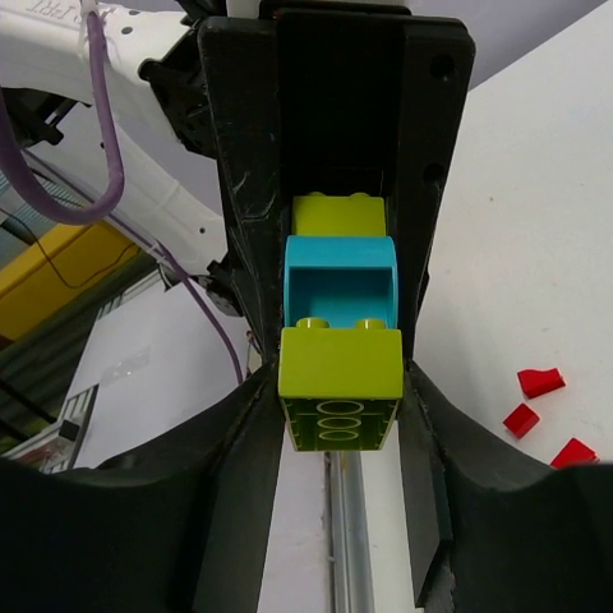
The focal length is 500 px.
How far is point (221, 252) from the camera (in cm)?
54.1
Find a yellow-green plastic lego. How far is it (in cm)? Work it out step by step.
Position in the image: (318, 216)
Edges: (293, 215), (385, 215)
Apparent span = 385 - 293 = 92 px
Physical span: about 3.0 cm
Depth = focal length * physical span / apparent span = 500 * 3.0 / 92 = 16.3 cm
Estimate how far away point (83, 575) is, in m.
0.047
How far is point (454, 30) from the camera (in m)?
0.149
